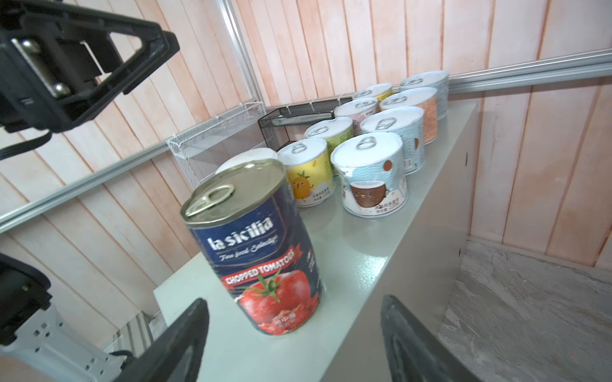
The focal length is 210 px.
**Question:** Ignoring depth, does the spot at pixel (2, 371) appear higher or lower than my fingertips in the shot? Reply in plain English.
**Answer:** The spot at pixel (2, 371) is lower in the shot.

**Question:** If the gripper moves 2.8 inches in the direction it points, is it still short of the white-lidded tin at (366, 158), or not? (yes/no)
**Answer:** Yes

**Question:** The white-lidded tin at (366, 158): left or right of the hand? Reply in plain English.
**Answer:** Pretty sure it's right.

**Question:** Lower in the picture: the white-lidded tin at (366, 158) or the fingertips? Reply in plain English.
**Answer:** In the picture, the fingertips appear lower than the white-lidded tin at (366, 158).

